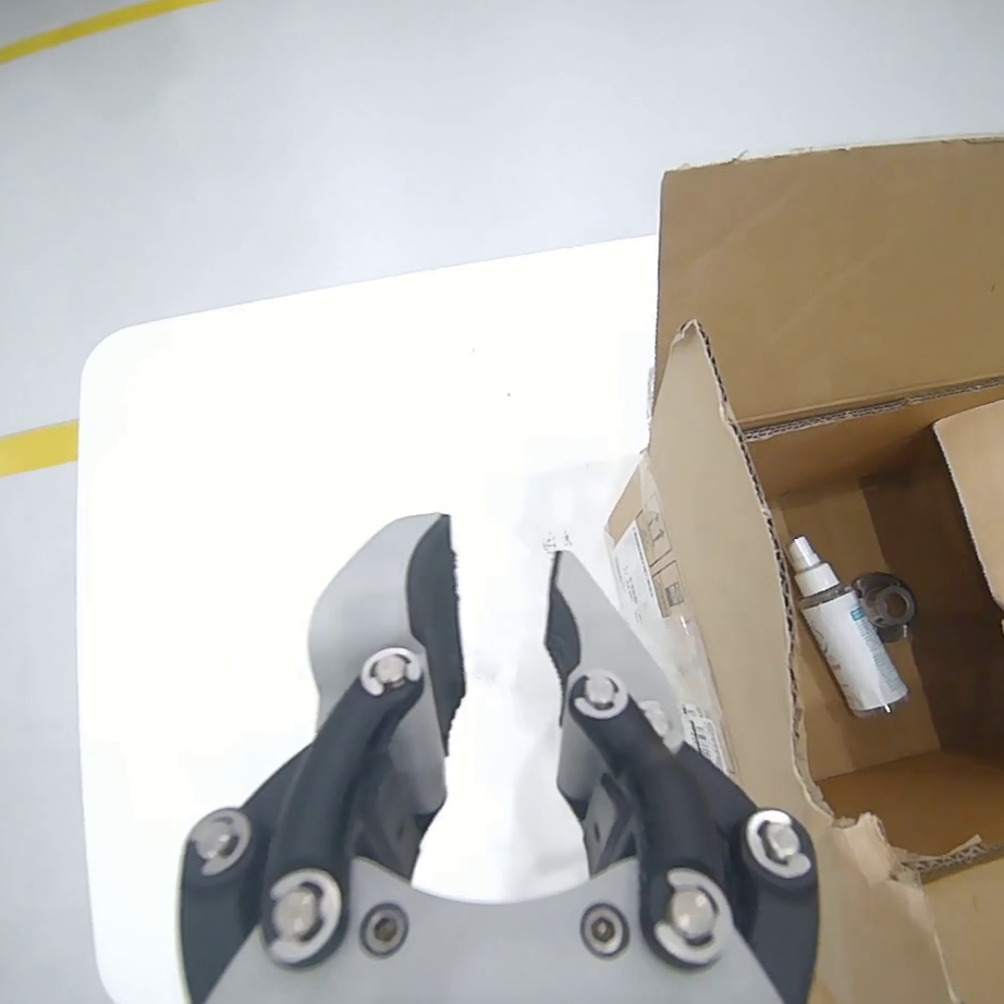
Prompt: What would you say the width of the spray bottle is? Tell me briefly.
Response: Looks like 3.9 cm.

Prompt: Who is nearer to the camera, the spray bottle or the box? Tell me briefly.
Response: Closer: the box

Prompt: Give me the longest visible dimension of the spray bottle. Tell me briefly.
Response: close to 13.9 cm

